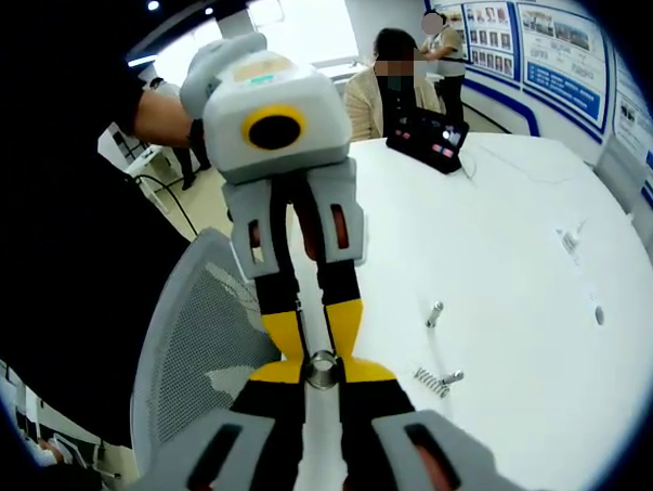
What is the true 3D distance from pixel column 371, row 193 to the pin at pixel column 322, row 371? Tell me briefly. Approximately 43.4 cm.
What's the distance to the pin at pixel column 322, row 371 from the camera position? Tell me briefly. About 10.7 cm from the camera.
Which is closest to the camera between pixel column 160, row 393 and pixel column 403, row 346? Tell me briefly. Looks like pixel column 160, row 393.
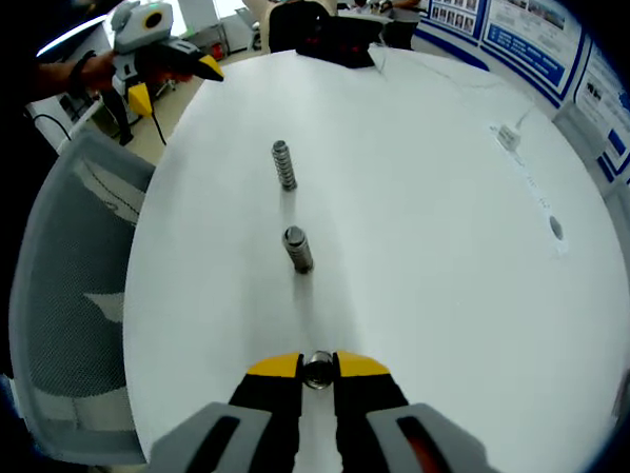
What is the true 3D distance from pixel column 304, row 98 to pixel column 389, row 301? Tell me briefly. Approximately 33.1 cm.
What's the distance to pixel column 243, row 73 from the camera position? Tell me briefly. About 42.6 cm from the camera.
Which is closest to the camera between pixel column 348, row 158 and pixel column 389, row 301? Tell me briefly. Looks like pixel column 389, row 301.
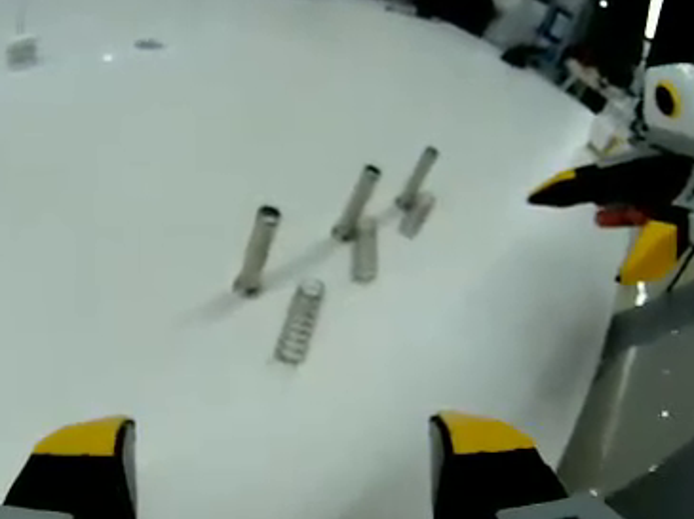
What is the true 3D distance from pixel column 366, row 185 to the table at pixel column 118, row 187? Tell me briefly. Approximately 16.7 cm.
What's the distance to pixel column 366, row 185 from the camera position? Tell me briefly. About 25.2 cm from the camera.
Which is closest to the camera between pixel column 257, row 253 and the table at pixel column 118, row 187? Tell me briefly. Looks like pixel column 257, row 253.
